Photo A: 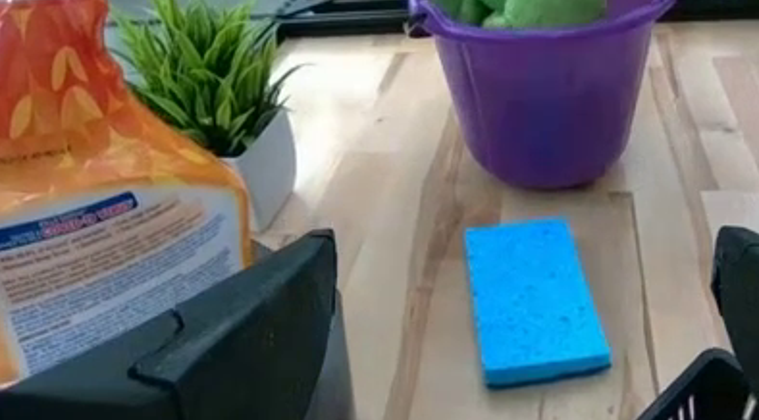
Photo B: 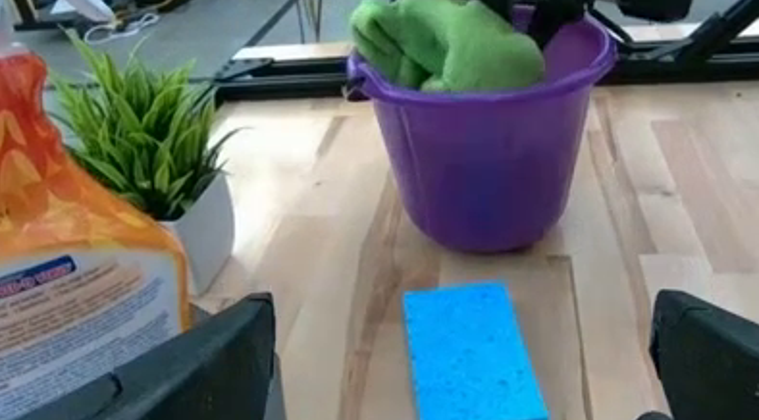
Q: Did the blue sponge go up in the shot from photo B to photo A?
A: yes
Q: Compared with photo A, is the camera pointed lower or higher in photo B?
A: higher
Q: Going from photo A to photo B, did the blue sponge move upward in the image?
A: no
